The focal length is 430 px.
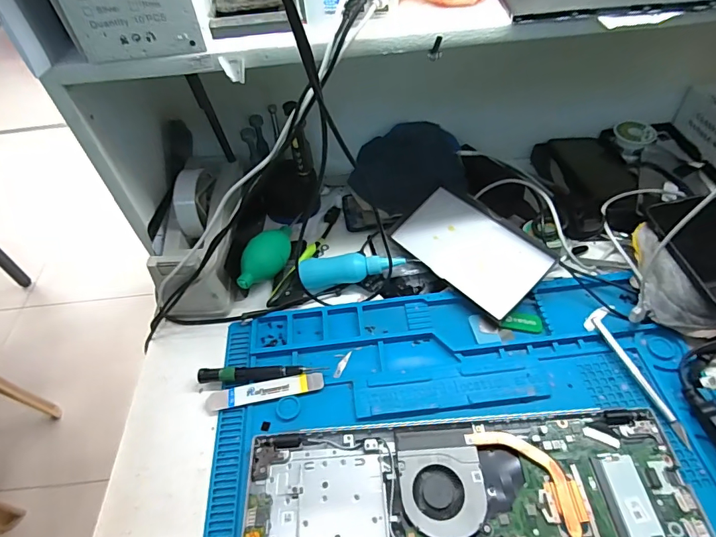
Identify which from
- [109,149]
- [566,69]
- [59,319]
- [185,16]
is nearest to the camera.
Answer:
[185,16]

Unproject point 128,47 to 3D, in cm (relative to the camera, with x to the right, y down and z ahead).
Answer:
(-18.0, -17.4, 34.1)

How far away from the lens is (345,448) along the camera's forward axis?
1.284 feet

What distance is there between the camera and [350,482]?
373mm

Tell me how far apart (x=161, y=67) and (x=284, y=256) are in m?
0.24

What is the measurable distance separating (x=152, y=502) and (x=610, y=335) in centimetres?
46.6

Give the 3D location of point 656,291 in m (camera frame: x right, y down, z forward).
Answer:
(0.314, 0.024, 0.457)

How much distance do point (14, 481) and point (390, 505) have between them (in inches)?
50.88

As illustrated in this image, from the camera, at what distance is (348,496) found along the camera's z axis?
0.37 metres

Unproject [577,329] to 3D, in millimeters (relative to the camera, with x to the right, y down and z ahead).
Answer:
(234, 66, 465)

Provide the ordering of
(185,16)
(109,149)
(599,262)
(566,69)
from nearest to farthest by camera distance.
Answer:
(185,16) → (109,149) → (599,262) → (566,69)

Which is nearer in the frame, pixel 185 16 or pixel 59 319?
pixel 185 16

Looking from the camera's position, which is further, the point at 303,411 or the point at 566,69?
the point at 566,69

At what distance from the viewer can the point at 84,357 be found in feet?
4.88

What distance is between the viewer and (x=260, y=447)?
393mm

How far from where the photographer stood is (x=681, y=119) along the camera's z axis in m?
0.62

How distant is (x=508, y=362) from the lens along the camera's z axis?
0.45 metres

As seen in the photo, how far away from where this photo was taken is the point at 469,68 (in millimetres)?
606

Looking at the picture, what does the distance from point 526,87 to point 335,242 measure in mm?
358

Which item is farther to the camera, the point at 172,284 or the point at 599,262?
the point at 599,262

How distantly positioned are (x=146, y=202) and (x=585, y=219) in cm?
51.6

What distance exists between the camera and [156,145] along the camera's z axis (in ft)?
1.72

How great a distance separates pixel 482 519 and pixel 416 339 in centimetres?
18.0
